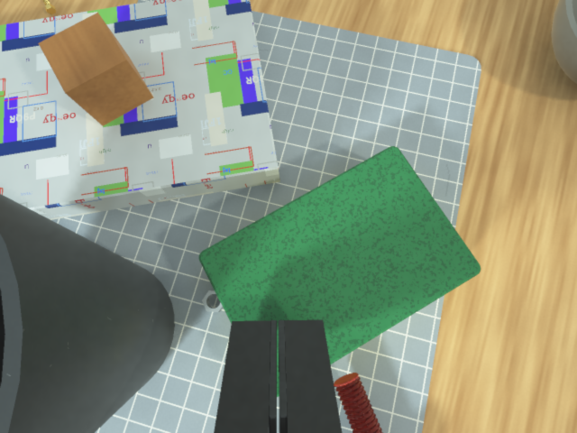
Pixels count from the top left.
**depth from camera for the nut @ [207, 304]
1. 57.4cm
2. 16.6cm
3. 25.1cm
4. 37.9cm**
2

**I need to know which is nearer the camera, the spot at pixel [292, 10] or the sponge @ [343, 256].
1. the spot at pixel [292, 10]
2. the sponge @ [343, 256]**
2

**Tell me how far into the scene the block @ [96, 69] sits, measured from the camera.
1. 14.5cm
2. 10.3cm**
1

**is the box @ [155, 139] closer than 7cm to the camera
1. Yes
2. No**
2

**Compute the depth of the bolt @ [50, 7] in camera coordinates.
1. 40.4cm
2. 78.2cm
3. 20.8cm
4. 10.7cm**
3

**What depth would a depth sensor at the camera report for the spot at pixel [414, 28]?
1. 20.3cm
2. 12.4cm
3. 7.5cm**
1

